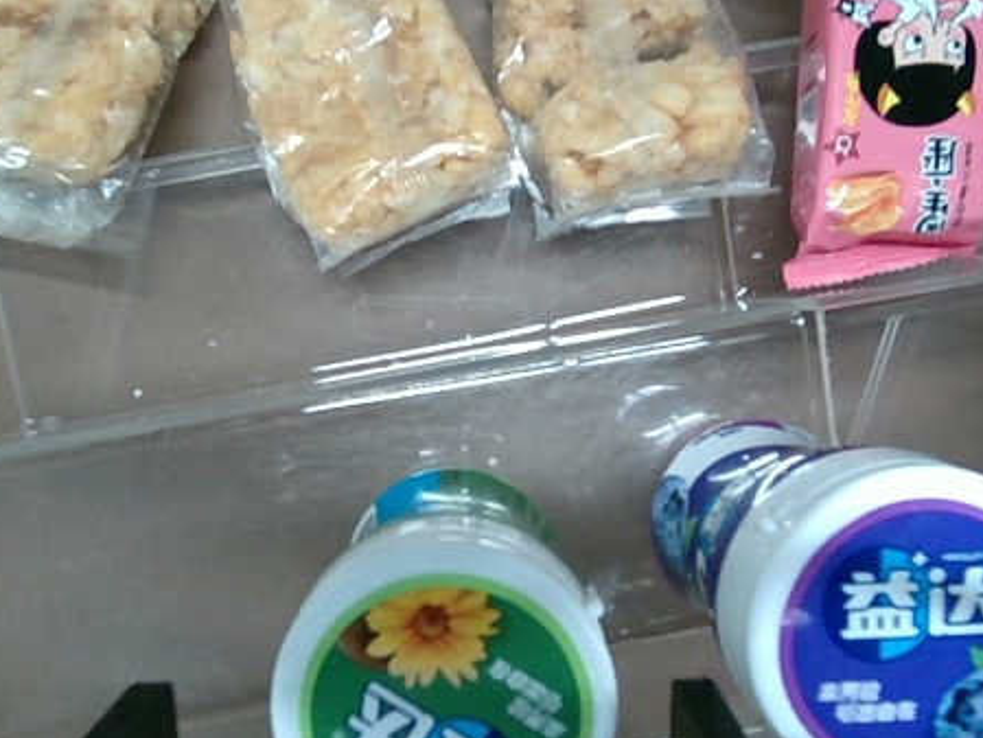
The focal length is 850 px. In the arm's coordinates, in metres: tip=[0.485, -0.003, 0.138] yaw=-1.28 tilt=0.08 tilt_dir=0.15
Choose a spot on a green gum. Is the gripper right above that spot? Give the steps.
Green gum: at (443, 695)
Spot straight below the gripper: (431, 689)
Offset right in the picture ~ 0.003 m
Offset up in the picture ~ 0.009 m
Picture right, in the arm's axes = (cos(yaw), sin(yaw)) = (cos(-1.28), sin(-1.28)) = (0.287, -0.958)
Picture up, in the arm's axes = (-sin(yaw), cos(yaw)) = (0.958, 0.287)
Move = offset right * picture right + offset up * picture up = 0.003 * (0.287, -0.958) + 0.009 * (0.958, 0.287) = (0.009, 0.000) m
Goal = tip + move = (0.485, -0.003) + (0.009, 0.000) = (0.494, -0.003) m
Length of the move = sqrt(0.009**2 + 0.000**2) = 0.009 m
Lined up (within 0.02 m)? 0.009 < 0.02, so yes
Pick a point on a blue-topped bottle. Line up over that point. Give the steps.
Blue-topped bottle: at (898, 618)
Spot straight below the gripper: (431, 689)
Offset right in the picture ~ 0.075 m
Offset up in the picture ~ 0.019 m
Picture right, in the arm's axes = (cos(yaw), sin(yaw)) = (cos(-1.28), sin(-1.28)) = (0.287, -0.958)
Picture up, in the arm's axes = (-sin(yaw), cos(yaw)) = (0.958, 0.287)
Move = offset right * picture right + offset up * picture up = 0.075 * (0.287, -0.958) + 0.019 * (0.958, 0.287) = (0.040, -0.066) m
Goal = tip + move = (0.485, -0.003) + (0.040, -0.066) = (0.525, -0.069) m
Length of the move = sqrt(0.040**2 + (-0.066)**2) = 0.077 m
Lined up before the move (within 0.02 m)? 0.077 >= 0.02, so no
